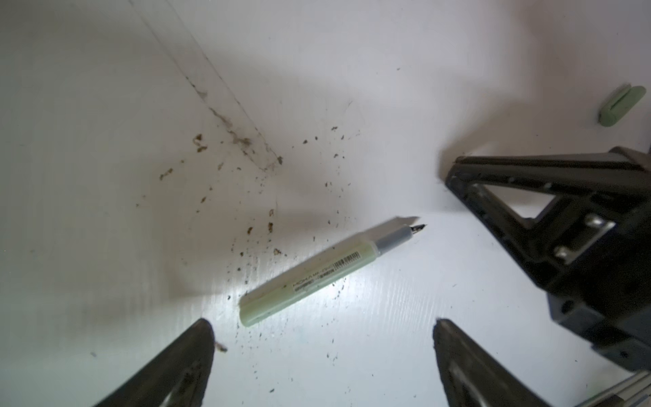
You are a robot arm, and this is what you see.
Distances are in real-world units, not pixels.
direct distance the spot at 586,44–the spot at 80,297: 37.9 centimeters
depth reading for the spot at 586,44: 19.4 centimeters
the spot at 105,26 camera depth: 8.5 centimeters
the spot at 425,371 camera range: 18.1 centimeters
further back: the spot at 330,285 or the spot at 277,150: the spot at 330,285
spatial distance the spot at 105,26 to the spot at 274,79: 6.3 centimeters
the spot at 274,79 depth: 10.8 centimeters
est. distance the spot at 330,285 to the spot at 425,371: 12.0 centimeters
